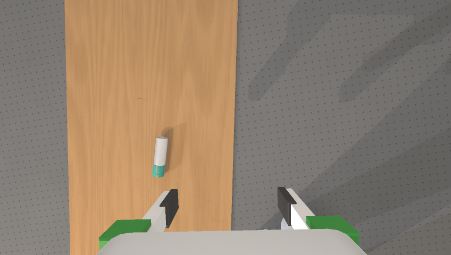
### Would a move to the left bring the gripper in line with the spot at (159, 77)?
yes

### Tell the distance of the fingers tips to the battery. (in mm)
about 117mm

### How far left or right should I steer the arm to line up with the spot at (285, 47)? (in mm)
right: 73mm

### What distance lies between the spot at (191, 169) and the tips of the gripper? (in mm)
about 103mm

